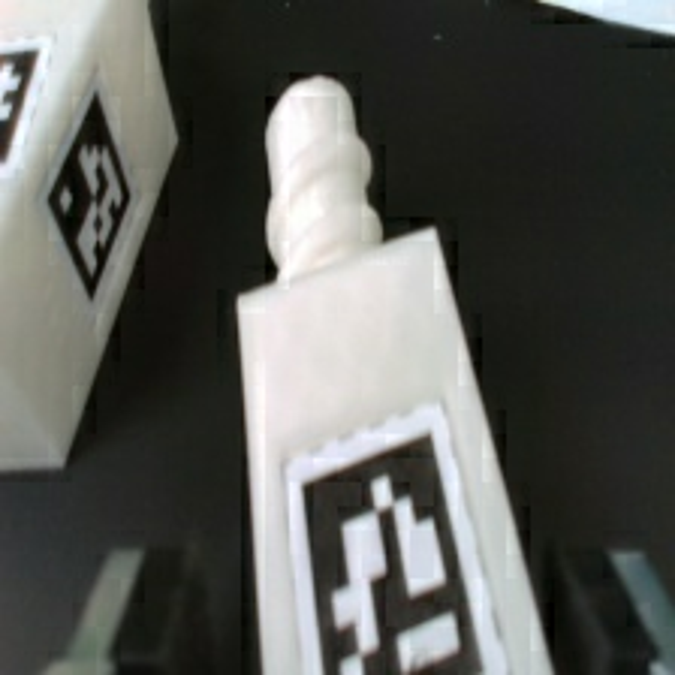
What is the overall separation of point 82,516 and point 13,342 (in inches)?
1.02

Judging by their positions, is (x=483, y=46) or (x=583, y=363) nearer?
(x=583, y=363)

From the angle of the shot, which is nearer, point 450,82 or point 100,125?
point 100,125

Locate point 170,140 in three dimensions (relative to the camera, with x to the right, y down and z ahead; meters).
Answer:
(-0.050, -0.031, 0.139)

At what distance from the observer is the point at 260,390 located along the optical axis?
75 millimetres

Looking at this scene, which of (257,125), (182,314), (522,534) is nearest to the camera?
(522,534)

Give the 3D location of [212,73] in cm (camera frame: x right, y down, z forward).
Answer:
(-4.2, -4.7, 15.4)

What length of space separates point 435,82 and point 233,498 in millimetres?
94

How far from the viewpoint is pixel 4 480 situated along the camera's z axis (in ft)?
0.358

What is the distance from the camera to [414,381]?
0.074m

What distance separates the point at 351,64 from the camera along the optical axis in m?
0.153

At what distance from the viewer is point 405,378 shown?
2.93 inches

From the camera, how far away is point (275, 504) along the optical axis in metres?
0.069

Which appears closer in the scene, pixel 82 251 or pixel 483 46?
pixel 82 251

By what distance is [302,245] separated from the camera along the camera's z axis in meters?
0.091

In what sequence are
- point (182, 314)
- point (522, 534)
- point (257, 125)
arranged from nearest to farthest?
point (522, 534) < point (182, 314) < point (257, 125)

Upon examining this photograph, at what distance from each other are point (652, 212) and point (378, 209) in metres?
0.073

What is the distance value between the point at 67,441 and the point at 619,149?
15.1 cm

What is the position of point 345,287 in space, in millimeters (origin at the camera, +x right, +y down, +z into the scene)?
(0, -4, 80)

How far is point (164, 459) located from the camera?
0.109m

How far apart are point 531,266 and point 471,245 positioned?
15mm

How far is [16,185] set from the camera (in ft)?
0.300

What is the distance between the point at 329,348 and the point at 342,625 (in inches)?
0.98
